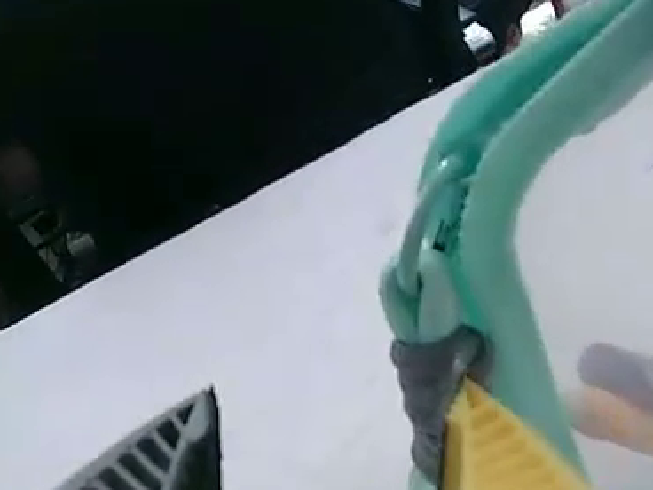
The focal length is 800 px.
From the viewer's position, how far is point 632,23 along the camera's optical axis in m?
0.137

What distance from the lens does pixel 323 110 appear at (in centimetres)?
77.9

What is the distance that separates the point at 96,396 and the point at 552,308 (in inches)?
9.28

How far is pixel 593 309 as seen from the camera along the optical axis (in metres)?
0.345

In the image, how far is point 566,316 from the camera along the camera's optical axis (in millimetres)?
347

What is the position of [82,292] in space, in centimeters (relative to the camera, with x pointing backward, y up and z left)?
(-50.4, -3.0, 15.6)

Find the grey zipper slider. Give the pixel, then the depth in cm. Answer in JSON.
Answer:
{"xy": [433, 393], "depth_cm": 14.5}

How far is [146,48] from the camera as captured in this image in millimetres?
648

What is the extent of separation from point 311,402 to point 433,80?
0.560 metres

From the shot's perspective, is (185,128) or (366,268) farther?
(185,128)

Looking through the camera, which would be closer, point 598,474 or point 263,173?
point 598,474

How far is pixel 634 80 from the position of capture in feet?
0.467

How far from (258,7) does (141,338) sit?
34.1 cm

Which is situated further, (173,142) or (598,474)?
(173,142)

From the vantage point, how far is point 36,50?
610mm

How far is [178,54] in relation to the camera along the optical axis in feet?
2.184

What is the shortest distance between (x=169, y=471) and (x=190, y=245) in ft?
1.293

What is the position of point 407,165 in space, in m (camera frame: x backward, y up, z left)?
(-0.474, 0.046, -0.047)
